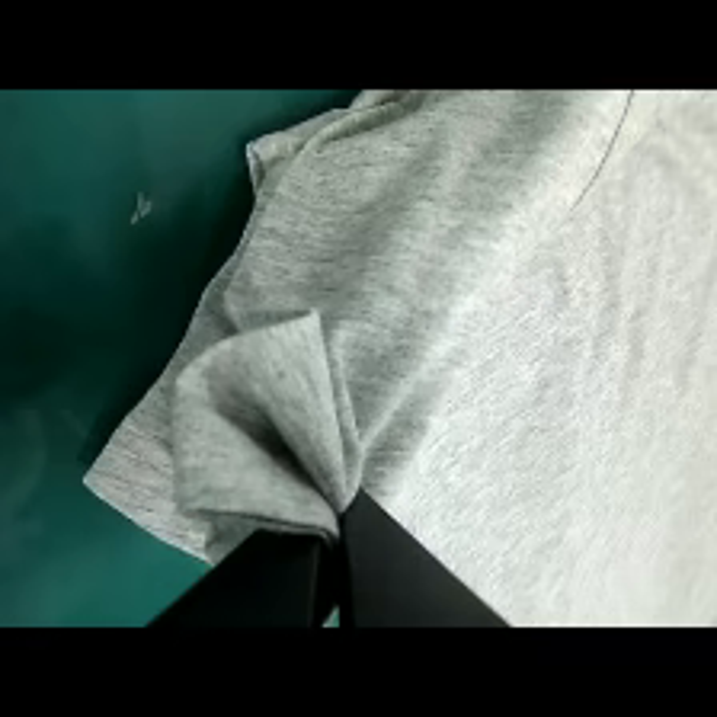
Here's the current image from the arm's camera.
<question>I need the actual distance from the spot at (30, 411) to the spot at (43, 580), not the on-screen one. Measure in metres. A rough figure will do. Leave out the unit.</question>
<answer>0.05</answer>
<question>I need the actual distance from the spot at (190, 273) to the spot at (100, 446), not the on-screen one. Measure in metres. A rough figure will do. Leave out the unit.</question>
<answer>0.05</answer>
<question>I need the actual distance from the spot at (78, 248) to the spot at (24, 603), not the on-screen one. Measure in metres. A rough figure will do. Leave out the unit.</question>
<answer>0.10</answer>
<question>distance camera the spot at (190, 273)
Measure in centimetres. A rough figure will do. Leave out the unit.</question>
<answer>21</answer>
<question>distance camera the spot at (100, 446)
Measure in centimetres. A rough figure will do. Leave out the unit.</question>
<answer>21</answer>
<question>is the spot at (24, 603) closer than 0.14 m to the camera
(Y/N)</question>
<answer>N</answer>
